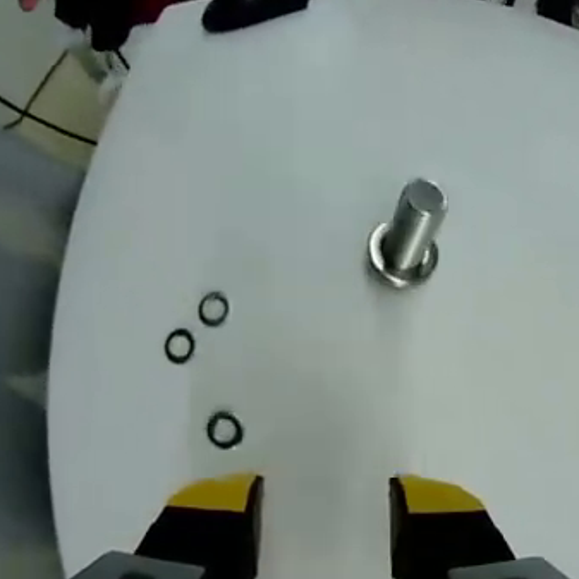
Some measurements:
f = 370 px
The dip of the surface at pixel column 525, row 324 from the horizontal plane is 0°.
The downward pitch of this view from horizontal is 69°.
